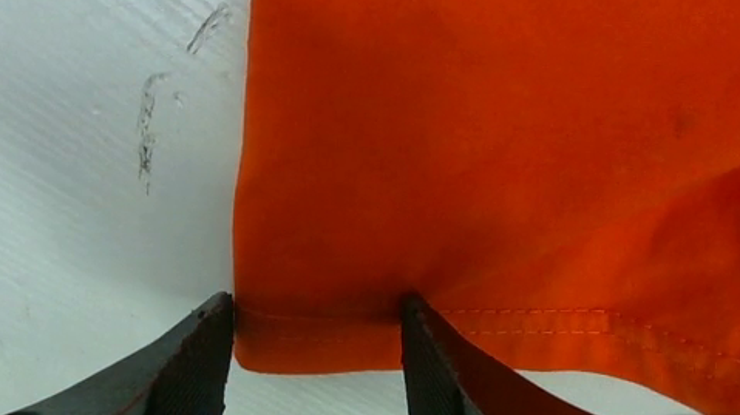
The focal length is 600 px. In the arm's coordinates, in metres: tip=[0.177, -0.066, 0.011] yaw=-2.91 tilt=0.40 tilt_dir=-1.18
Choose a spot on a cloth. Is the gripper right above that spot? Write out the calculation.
Cloth: at (538, 82)
Spot straight below the gripper: (311, 330)
Gap right in the image ~ 0.047 m
Gap up in the image ~ 0.063 m
Image right, in the arm's axes = (cos(yaw), sin(yaw)) = (cos(-2.91), sin(-2.91)) = (-0.973, -0.230)
Image up, in the arm's axes = (-sin(yaw), cos(yaw)) = (0.230, -0.973)
Move = gap right * image right + gap up * image up = 0.047 * (-0.973, -0.230) + 0.063 * (0.230, -0.973) = (-0.031, -0.072) m
Goal = tip + move = (0.177, -0.066) + (-0.031, -0.072) = (0.146, -0.138) m
Distance to move = sqrt((-0.031)**2 + (-0.072)**2) = 0.078 m
Lined up (within 0.02 m)? 0.078 >= 0.02, so no
